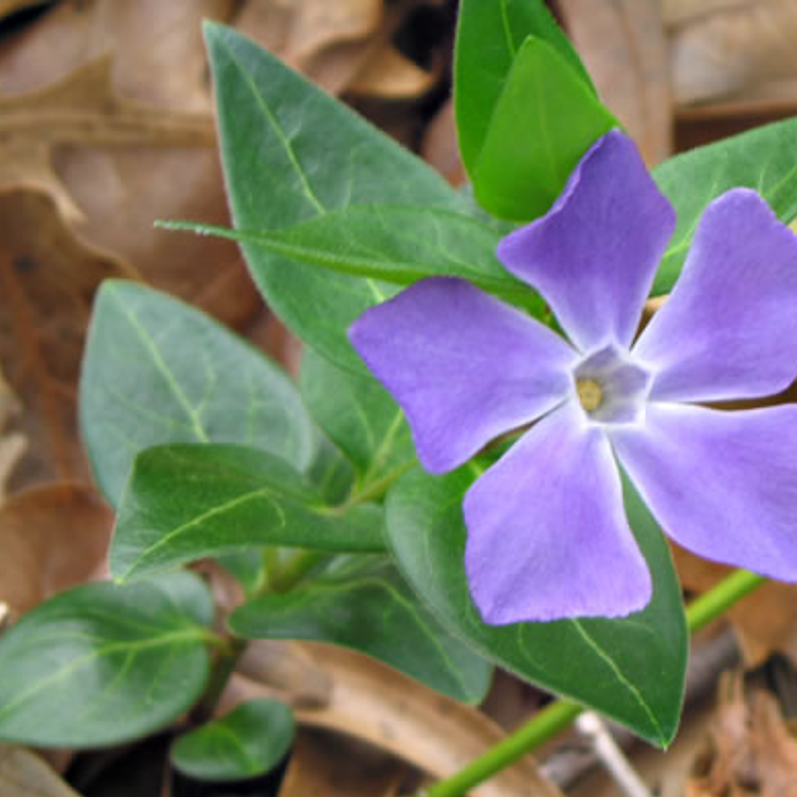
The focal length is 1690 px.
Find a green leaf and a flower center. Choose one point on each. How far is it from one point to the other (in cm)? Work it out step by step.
Green leaf: pixel (388, 246), depth ~ 13.1 cm
Flower center: pixel (611, 388), depth ~ 14.3 cm
Offset across the image ~ 2.1 cm
Depth offset = 14.3 - 13.1 = 1.2 cm
Straight-line distance = sqrt(offset across the image**2 + depth offset**2) = sqrt(2.1**2 + 1.2**2) = 2.4 cm
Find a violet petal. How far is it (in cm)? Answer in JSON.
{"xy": [738, 480], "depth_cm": 13.2}
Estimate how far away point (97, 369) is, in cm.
18.0
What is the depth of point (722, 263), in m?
0.128
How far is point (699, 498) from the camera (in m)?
0.133
